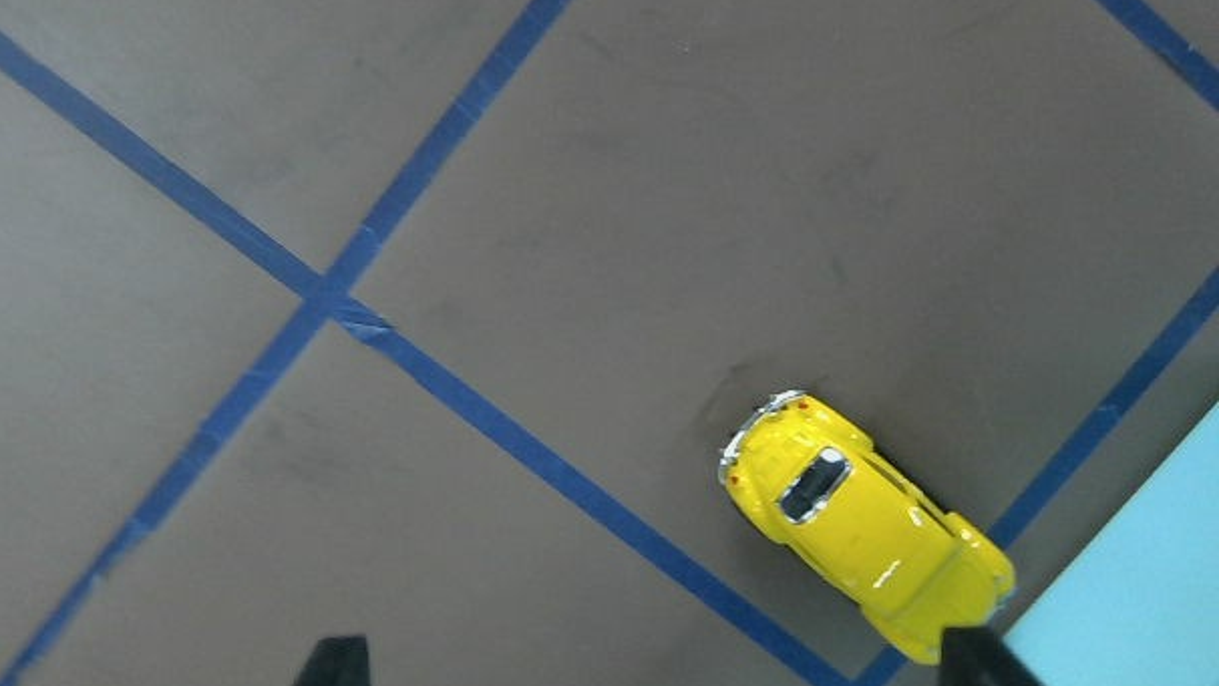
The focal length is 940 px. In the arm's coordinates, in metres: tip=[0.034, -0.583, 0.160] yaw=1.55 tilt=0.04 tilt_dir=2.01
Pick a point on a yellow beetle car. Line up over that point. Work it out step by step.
Yellow beetle car: pixel (801, 469)
Where the gripper would land: (596, 439)
Offset right in the image ≈ 0.063 m
Offset up in the image ≈ -0.005 m
Image right, in the arm's axes = (cos(yaw), sin(yaw)) = (cos(1.55), sin(1.55)) = (0.021, 1.000)
Image up, in the arm's axes = (-sin(yaw), cos(yaw)) = (-1.000, 0.021)
Move = offset right × image right + offset up × image up = 0.063 × (0.021, 1.000) + (-0.005) × (-1.000, 0.021) = (0.006, 0.063) m
Target = tip + move = (0.034, -0.583) + (0.006, 0.063) = (0.040, -0.520) m
Distance to move = √(0.006² + 0.063²) = 0.063 m
Lined up already (within 0.02 m)? 0.063 ≥ 0.02, so no
